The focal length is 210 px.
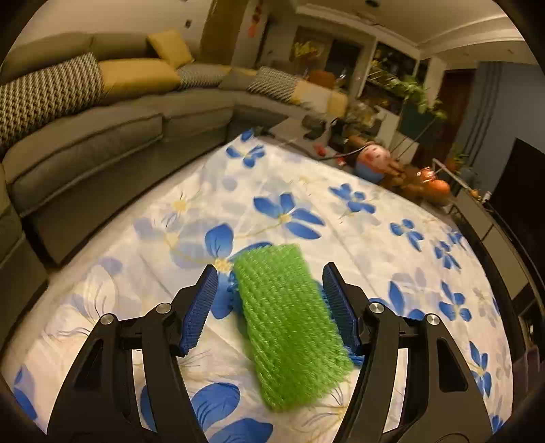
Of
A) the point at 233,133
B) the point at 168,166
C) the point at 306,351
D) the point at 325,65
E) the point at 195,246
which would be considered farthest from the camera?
the point at 325,65

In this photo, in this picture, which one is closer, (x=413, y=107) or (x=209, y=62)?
(x=413, y=107)

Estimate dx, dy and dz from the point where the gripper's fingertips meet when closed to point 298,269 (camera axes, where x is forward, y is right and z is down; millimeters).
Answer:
(23, 21, 5)

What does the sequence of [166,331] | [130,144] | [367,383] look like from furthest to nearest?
1. [130,144]
2. [166,331]
3. [367,383]

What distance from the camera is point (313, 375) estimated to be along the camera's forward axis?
105mm

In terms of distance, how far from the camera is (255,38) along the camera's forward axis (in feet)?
9.220

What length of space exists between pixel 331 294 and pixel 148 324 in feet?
0.282

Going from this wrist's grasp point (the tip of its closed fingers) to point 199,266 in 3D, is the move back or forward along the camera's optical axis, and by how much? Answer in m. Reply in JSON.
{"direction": "forward", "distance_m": 0.054}

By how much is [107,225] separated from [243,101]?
1.108 metres

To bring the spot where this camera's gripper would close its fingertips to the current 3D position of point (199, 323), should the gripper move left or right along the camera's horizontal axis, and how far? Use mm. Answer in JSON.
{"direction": "left", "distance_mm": 32}

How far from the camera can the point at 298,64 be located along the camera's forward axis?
2796 millimetres

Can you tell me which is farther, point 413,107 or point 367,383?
point 413,107

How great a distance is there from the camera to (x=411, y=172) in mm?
591

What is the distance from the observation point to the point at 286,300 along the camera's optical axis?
136 mm

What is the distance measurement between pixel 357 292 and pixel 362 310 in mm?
13

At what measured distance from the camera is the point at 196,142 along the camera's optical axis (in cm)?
100.6

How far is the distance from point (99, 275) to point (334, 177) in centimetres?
44.4

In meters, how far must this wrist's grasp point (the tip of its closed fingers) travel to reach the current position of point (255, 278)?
0.017

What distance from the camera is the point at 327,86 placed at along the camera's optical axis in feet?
7.660

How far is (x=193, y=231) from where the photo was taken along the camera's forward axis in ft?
0.708

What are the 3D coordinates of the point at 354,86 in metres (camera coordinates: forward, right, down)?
(3.717, 1.883, -2.932)

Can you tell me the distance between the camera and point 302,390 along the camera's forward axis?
98mm

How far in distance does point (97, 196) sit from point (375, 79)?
199.68 inches

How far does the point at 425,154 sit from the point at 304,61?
2.752 meters

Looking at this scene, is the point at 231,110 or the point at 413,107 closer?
the point at 413,107

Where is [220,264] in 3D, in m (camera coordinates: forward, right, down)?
(0.193, -0.048, 0.045)

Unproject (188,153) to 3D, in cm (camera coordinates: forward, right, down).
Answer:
(100.2, -43.7, -33.5)
